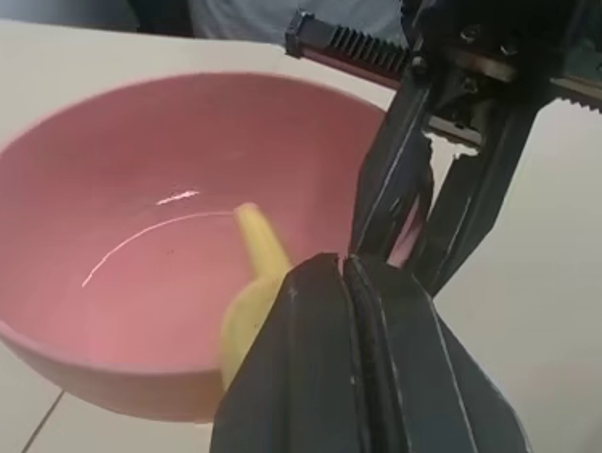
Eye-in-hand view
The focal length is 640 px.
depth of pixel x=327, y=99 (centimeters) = 21.1
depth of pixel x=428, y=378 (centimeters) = 6.5
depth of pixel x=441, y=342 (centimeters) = 7.0
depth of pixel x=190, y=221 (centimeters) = 22.8
